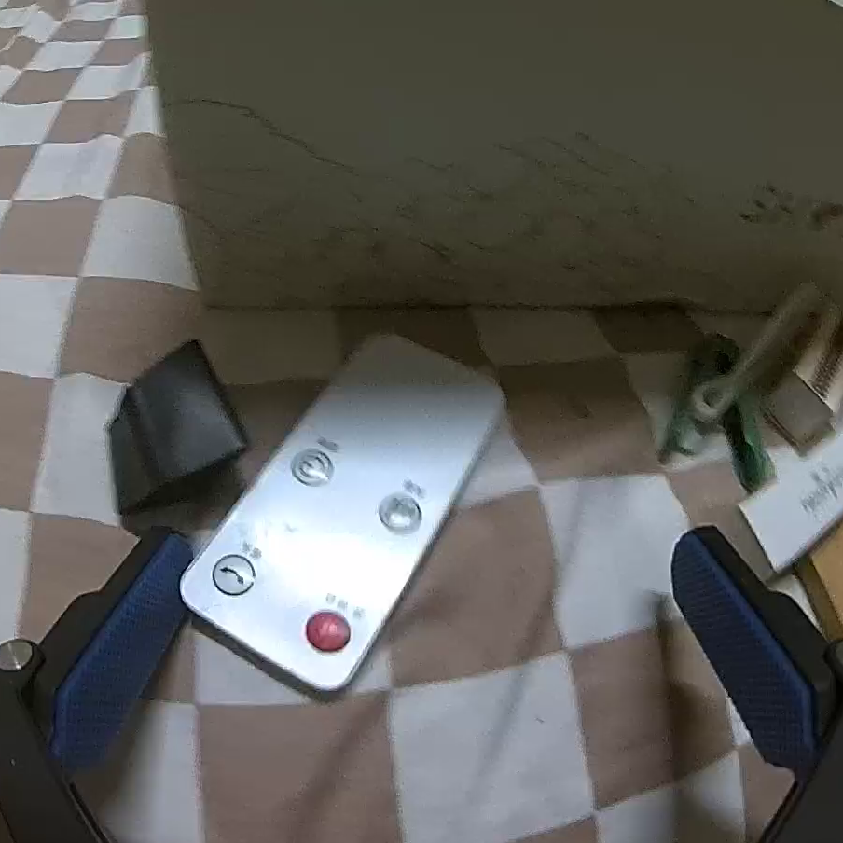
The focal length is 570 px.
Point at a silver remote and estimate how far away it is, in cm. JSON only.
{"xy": [311, 560], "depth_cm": 10.7}
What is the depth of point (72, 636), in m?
0.069
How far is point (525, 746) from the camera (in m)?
0.095
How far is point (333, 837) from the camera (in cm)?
7.9
